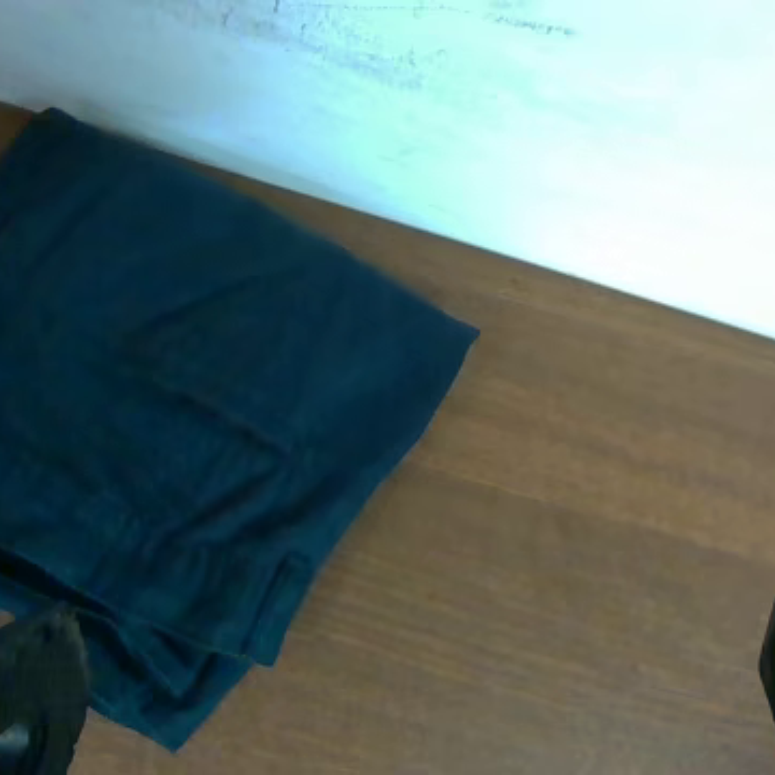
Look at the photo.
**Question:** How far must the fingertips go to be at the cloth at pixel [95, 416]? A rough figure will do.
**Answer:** Around 293 mm to the cloth.

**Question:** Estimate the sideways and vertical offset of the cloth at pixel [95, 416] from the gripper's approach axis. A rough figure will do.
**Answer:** Move the gripper 163 mm to the left and 89 mm down.

